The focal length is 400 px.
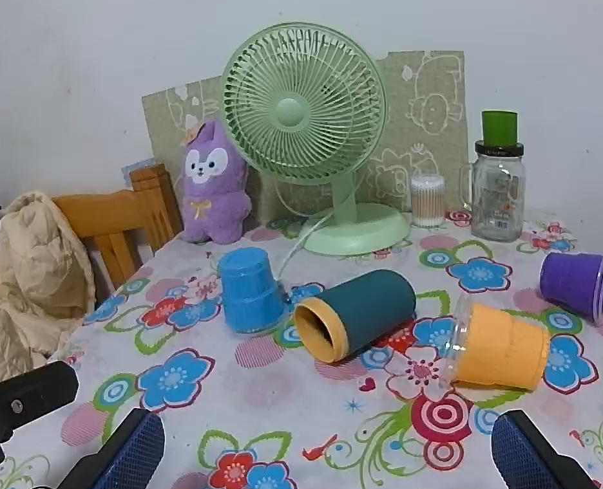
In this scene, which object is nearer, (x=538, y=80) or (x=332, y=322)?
(x=332, y=322)

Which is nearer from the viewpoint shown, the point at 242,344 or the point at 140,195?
the point at 242,344

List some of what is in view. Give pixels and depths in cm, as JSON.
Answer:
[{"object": "green lid", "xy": [500, 128], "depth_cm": 48.4}, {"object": "mint-green desk fan", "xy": [305, 130], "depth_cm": 46.8}]

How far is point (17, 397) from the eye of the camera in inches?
4.38

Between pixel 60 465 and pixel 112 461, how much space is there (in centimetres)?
30.3

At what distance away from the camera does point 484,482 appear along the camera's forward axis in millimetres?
209

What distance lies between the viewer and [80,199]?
80.7 cm

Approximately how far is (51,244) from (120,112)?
1.068ft

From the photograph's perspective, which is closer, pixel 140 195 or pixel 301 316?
pixel 301 316

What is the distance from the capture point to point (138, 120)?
746 mm

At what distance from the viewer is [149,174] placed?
732 mm

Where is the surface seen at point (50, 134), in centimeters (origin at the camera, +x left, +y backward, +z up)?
(60.1, -79.4, 28.4)

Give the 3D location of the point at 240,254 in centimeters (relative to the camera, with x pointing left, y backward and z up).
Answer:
(6.5, -42.4, -1.0)

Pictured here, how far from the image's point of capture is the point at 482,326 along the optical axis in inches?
10.62

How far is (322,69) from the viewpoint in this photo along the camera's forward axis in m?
0.440

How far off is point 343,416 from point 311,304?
0.103 meters

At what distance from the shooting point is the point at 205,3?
2.030 feet

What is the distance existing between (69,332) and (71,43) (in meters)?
0.633
